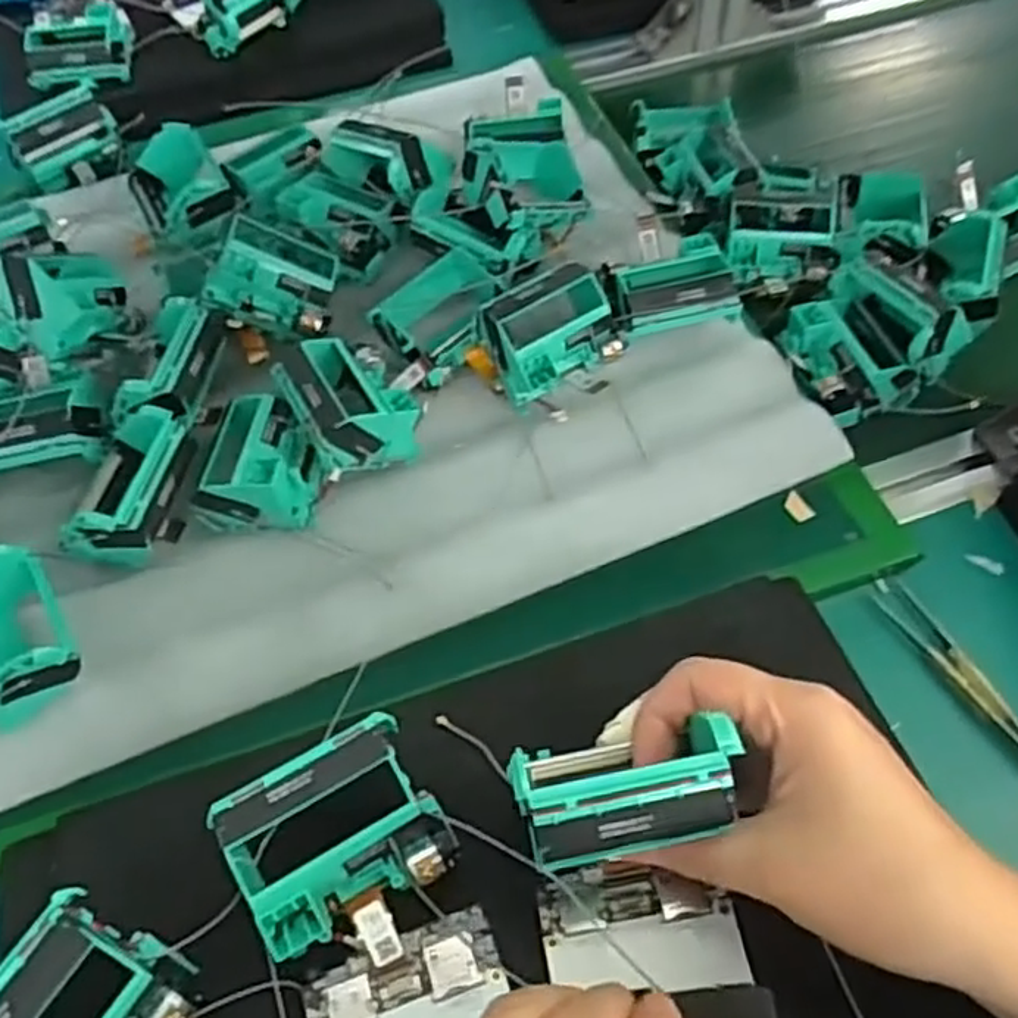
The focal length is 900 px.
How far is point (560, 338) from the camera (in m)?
0.466
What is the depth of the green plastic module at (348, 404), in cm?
46.6
